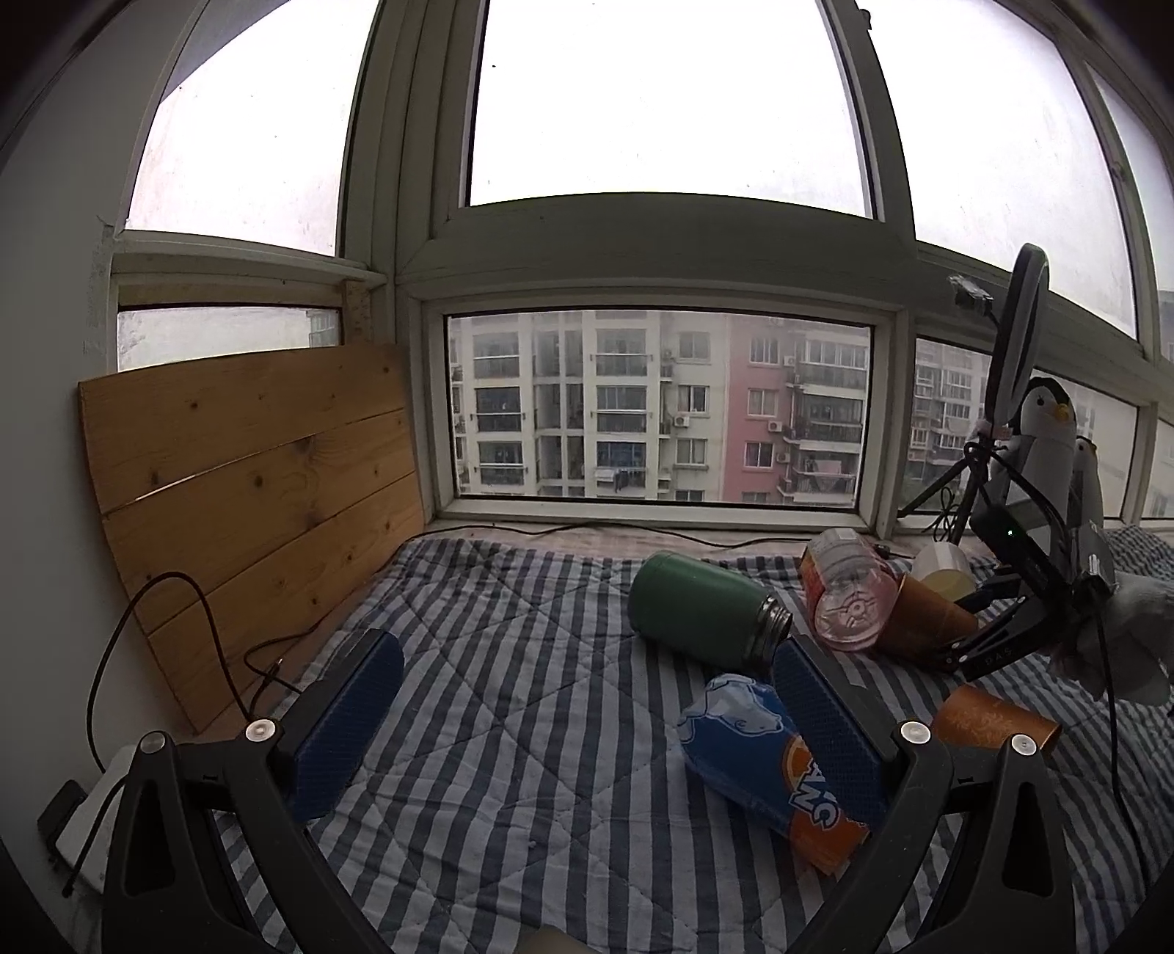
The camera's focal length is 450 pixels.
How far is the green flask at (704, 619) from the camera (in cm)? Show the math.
Real size ≈ 7.2 cm
Opposite edges: (690, 655), (726, 569)
Apparent size = √((726 - 690)² + (655 - 569)²) = 93 px
Distance = focal length · real size / apparent size = 450 · 7.2 / 93 = 34.8 cm
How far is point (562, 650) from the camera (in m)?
0.353
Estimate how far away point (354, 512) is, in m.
0.472
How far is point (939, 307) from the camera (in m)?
0.452
